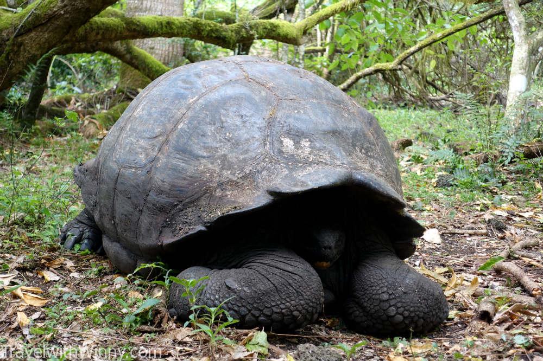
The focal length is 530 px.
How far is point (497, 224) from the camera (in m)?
4.531
